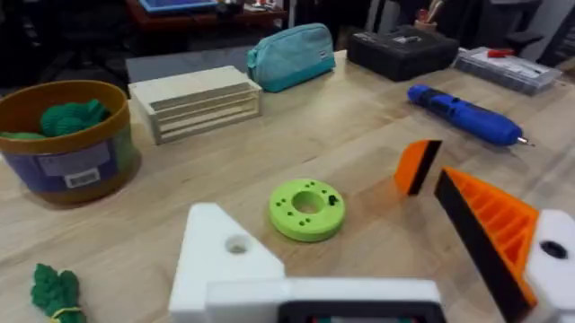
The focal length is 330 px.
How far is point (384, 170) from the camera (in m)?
0.472
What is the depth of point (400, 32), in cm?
81.6
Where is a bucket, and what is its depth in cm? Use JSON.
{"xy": [62, 143], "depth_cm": 32.2}
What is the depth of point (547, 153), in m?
0.535
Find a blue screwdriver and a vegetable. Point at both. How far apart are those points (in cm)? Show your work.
Blue screwdriver: pixel (463, 113), depth ≈ 55.8 cm
Vegetable: pixel (55, 292), depth ≈ 27.3 cm
Difference in the image plane ≈ 53.2 cm
Depth difference = 55.8 - 27.3 = 28.5 cm
Total distance = √(difference in the image plane² + depth difference²) = √(53.2² + 28.5²) = 60.4 cm
